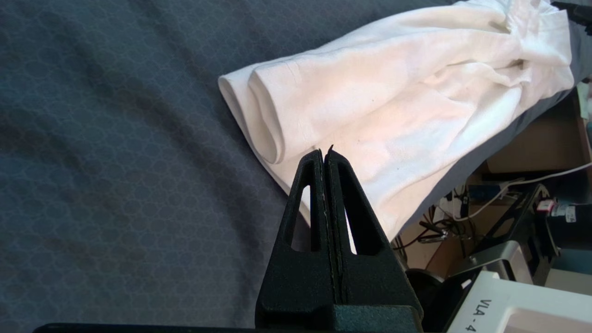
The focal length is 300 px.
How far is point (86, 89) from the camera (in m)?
0.132
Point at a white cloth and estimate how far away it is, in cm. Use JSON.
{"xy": [403, 93], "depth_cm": 26.6}
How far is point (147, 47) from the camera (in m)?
0.148
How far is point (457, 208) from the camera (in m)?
1.305
